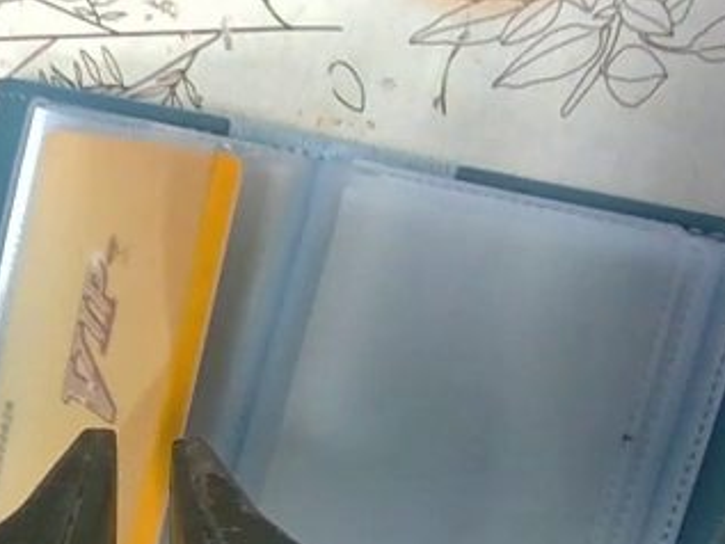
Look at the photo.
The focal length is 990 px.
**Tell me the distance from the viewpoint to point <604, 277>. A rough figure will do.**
Point <604, 277> sits about 7 inches away.

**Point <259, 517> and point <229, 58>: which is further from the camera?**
Point <229, 58>, by depth.

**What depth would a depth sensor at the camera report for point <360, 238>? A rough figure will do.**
It's about 7 inches away.

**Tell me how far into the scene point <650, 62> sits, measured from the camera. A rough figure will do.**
Close to 7 inches.

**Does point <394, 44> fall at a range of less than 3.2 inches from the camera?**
No.

